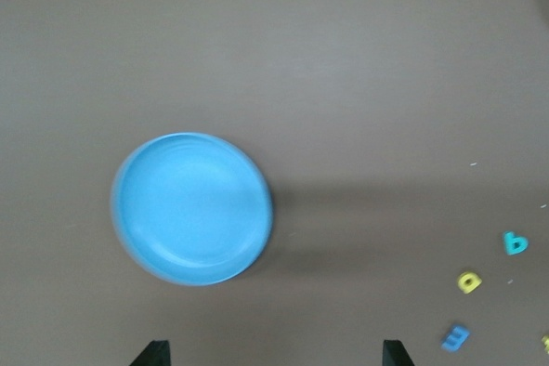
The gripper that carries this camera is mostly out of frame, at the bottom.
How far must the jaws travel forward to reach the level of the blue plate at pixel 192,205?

Approximately 31.0 cm.

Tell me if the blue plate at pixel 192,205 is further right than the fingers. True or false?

False.

